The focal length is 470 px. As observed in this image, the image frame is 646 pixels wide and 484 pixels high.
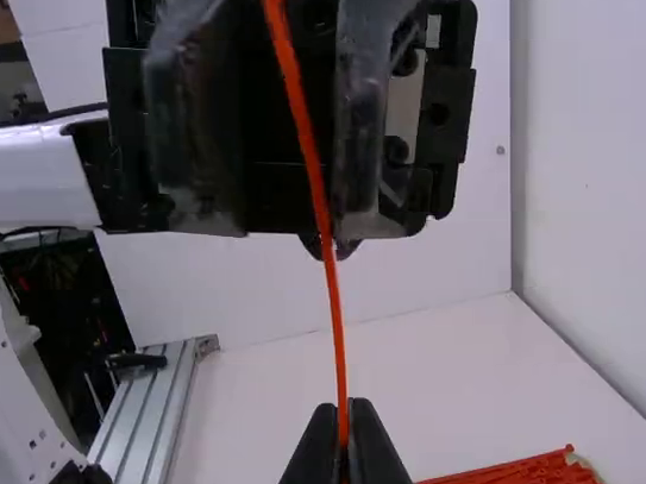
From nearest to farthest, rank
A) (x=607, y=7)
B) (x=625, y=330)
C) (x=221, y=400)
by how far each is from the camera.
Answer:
(x=607, y=7) → (x=625, y=330) → (x=221, y=400)

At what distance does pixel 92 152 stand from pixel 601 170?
681mm

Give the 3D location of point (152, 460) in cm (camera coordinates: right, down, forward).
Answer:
(-23.6, 30.4, 64.3)

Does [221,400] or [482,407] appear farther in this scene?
[221,400]

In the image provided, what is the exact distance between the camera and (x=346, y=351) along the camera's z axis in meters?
0.866

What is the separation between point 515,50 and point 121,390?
902 mm

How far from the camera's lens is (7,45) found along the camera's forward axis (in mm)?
2128

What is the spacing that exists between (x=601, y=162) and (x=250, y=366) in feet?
2.210

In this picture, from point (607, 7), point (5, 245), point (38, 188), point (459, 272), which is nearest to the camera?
point (38, 188)

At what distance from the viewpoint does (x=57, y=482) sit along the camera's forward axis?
0.405 m

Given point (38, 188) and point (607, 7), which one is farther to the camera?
point (607, 7)

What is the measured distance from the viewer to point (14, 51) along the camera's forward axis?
7.000 ft

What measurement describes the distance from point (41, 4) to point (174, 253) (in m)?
0.422

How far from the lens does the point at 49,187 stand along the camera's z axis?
0.243m

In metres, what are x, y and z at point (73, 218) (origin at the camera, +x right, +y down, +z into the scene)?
(-0.129, -0.012, 0.246)

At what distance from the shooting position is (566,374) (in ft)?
2.360

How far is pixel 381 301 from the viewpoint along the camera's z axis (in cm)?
94.0

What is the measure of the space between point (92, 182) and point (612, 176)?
669mm

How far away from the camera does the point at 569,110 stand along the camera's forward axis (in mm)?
712

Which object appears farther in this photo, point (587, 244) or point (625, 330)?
point (587, 244)

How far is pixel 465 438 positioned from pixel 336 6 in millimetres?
647

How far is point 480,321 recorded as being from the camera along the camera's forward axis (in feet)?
2.905

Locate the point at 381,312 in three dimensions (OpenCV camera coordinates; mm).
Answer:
(120, 144, 948)
